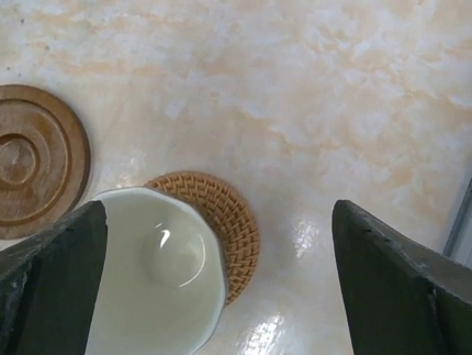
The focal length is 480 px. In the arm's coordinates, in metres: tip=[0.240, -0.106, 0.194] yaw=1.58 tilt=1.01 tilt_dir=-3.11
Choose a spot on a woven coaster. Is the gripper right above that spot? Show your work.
Woven coaster: pixel (191, 186)
Going straight down, the gripper lands at: (232, 215)
Offset right in the image ≈ -0.029 m
Offset up in the image ≈ 0.020 m
Image right, in the arm's axes = (cos(yaw), sin(yaw)) = (cos(1.58), sin(1.58)) = (-0.009, 1.000)
Image up, in the arm's axes = (-sin(yaw), cos(yaw)) = (-1.000, -0.009)
Move = offset right · image right + offset up · image up = -0.029 · (-0.009, 1.000) + 0.020 · (-1.000, -0.009) = (-0.020, -0.029) m
New position = tip + move = (0.240, -0.106) + (-0.020, -0.029) = (0.220, -0.135) m
Length of the move = √((-0.020)² + (-0.029)²) = 0.035 m
Lined up (within 0.02 m)? 0.035 ≥ 0.02, so no
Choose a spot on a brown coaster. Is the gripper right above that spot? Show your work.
Brown coaster: pixel (13, 145)
Going straight down, the gripper lands at: (232, 215)
Offset right in the image ≈ -0.157 m
Offset up in the image ≈ 0.049 m
Image right, in the arm's axes = (cos(yaw), sin(yaw)) = (cos(1.58), sin(1.58)) = (-0.009, 1.000)
Image up, in the arm's axes = (-sin(yaw), cos(yaw)) = (-1.000, -0.009)
Move = offset right · image right + offset up · image up = -0.157 · (-0.009, 1.000) + 0.049 · (-1.000, -0.009) = (-0.048, -0.157) m
New position = tip + move = (0.240, -0.106) + (-0.048, -0.157) = (0.192, -0.263) m
Length of the move = √((-0.048)² + (-0.157)²) = 0.164 m
Lined up (within 0.02 m)? 0.164 ≥ 0.02, so no
